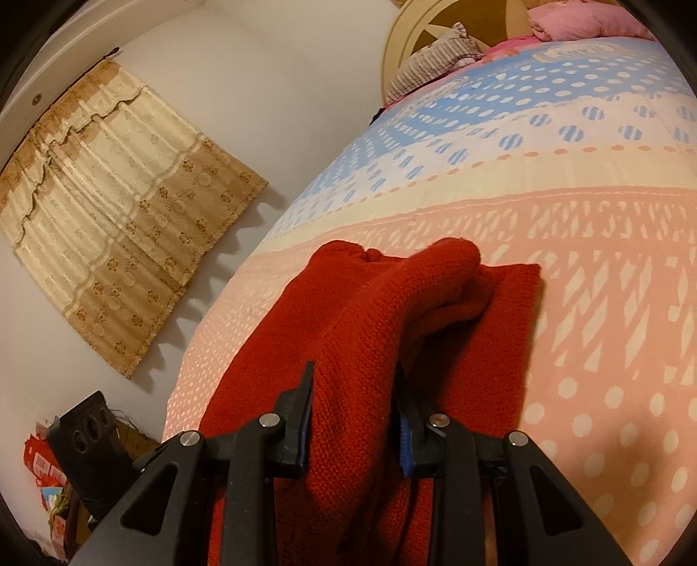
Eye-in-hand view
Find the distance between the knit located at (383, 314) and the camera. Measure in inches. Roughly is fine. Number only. 4
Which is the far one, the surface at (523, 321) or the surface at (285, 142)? surface at (285, 142)
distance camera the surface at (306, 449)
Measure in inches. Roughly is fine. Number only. 3
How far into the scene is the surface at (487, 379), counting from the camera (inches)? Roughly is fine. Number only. 4
